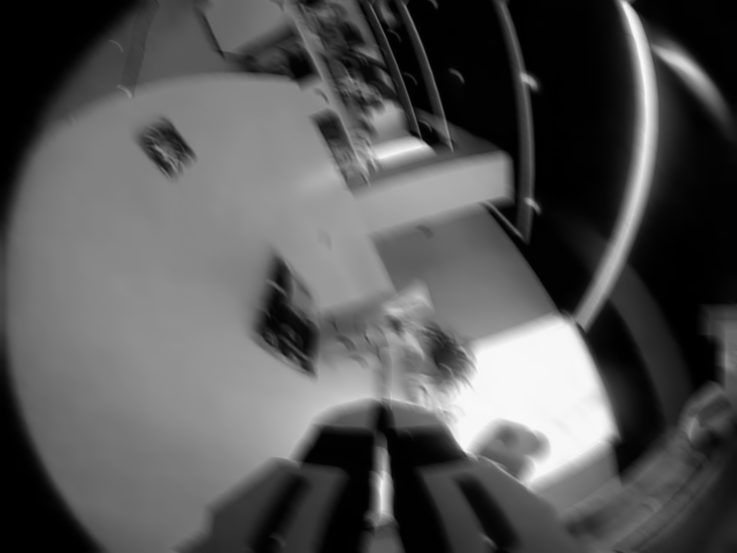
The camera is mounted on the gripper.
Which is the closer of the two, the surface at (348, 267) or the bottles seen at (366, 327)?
The bottles seen at (366, 327).
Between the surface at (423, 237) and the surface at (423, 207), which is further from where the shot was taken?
The surface at (423, 237).
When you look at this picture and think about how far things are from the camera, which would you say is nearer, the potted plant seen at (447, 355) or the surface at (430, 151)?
The potted plant seen at (447, 355).
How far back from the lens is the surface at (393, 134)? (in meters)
4.81 meters.
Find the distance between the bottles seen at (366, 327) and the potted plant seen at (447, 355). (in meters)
0.90 meters.
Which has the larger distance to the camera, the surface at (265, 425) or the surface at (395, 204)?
The surface at (395, 204).
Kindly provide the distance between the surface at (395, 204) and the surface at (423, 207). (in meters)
0.35 meters.
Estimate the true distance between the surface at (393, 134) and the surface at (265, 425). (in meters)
5.98 meters.
